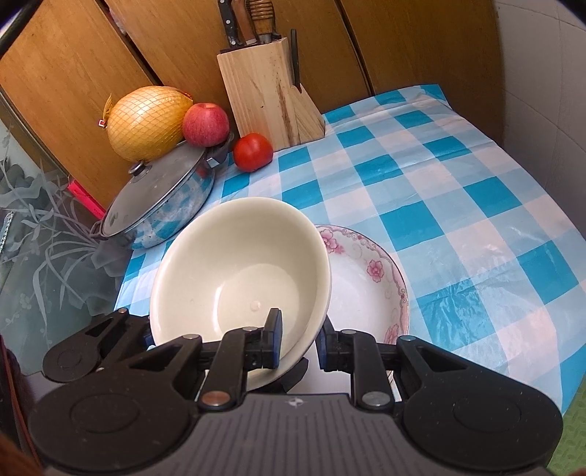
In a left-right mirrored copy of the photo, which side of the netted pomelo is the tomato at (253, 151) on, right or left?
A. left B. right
A.
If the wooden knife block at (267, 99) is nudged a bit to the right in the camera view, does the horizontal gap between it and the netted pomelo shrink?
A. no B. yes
A.
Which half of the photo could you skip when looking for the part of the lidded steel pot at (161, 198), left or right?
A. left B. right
B.
